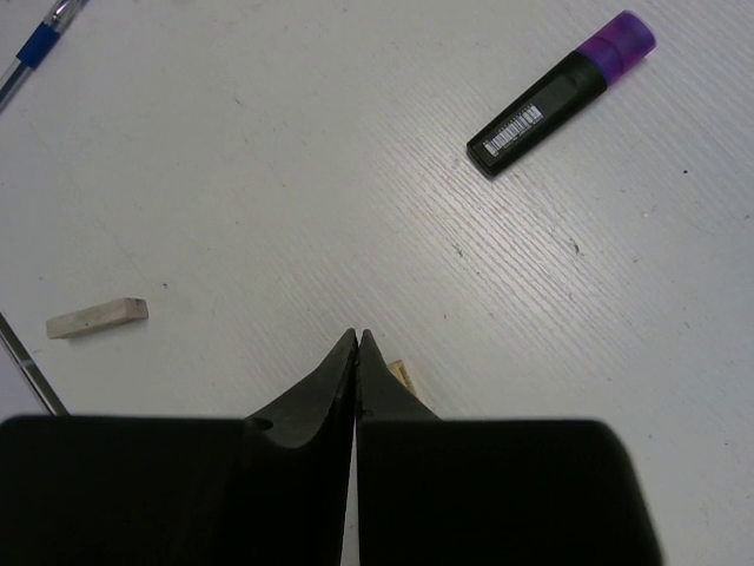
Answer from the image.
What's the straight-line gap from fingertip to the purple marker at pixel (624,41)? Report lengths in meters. 0.213 meters
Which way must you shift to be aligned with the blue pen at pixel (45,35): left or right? left
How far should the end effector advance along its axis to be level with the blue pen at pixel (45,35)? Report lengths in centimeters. 23.4 centimeters
